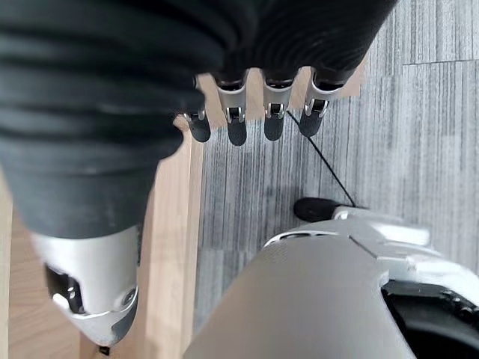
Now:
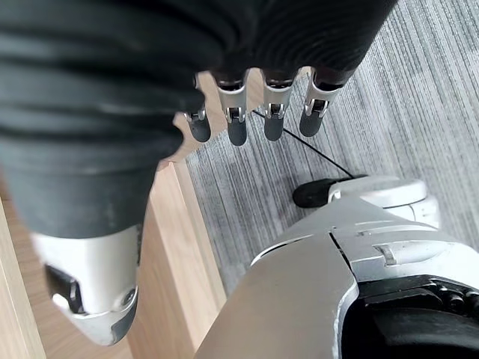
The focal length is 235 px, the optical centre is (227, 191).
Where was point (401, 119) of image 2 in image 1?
[420, 170]
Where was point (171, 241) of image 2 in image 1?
[165, 207]
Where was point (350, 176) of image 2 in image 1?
[354, 206]
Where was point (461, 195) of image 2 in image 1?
[447, 258]
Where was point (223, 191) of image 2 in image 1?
[230, 177]
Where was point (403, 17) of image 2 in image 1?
[456, 78]
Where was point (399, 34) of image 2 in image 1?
[446, 92]
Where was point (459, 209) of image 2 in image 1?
hidden
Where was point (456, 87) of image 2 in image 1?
out of view
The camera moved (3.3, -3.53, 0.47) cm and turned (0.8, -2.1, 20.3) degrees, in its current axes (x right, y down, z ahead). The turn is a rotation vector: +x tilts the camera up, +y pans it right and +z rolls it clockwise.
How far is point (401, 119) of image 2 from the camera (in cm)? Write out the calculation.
Match in image 1: (420, 170)
Lens distortion: small
With the camera's turn undone = (420, 170) rotated by (-0.8, 2.1, -20.3) degrees = (415, 104)
Parallax in y = 104 - 119 = -15 px
Pixels from centre = 104 - 191 = -87 px
Depth = (focal length * move down - pixels from centre * move ahead) / parallax = (235 * (-3.53) - (-87) * 0.47) / (-15) = (-829.55 - (-40.89)) / (-15) = -788.66 / (-15) = 52.6 cm
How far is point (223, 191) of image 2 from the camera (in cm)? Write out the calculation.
Match in image 1: (230, 177)
Lens distortion: small
With the camera's turn undone = (230, 177) rotated by (-0.8, 2.1, -20.3) degrees = (234, 179)
Parallax in y = 179 - 191 = -12 px
Pixels from centre = 179 - 191 = -12 px
Depth = (focal length * move down - pixels from centre * move ahead) / parallax = (235 * (-3.53) - (-12) * 0.47) / (-12) = (-829.55 - (-5.64)) / (-12) = -823.91 / (-12) = 68.7 cm
